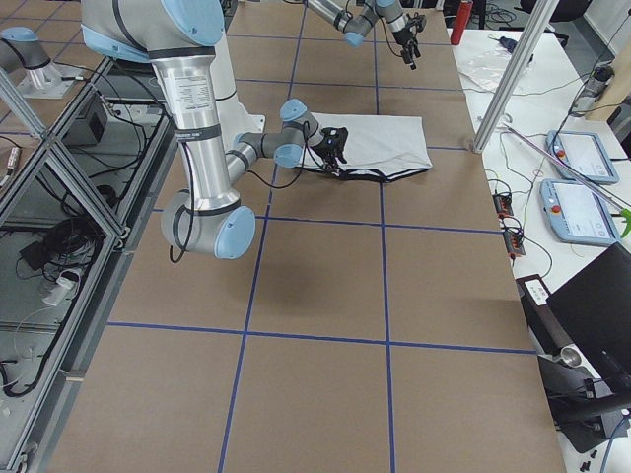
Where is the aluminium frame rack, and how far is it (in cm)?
(81, 192), 179.5 cm
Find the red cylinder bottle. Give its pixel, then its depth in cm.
(462, 15), 199.0 cm
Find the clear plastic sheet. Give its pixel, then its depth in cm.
(487, 65), 197.2 cm
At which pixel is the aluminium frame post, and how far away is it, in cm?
(544, 16), 101.2 cm
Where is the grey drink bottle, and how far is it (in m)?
(602, 75), 1.582 m
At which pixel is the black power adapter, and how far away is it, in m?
(35, 255), 1.979 m
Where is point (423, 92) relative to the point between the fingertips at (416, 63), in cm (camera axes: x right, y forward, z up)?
5.6, 8.9, -9.0
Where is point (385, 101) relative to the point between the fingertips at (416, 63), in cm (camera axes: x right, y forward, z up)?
-12.2, 5.8, -14.2
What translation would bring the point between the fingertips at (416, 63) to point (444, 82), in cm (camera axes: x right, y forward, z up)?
16.9, 13.9, -2.5
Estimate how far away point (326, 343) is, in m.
1.006
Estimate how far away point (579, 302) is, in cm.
91.1
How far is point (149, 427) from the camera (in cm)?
88.8
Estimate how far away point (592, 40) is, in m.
3.469
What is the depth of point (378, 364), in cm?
97.7
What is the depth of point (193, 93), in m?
0.648
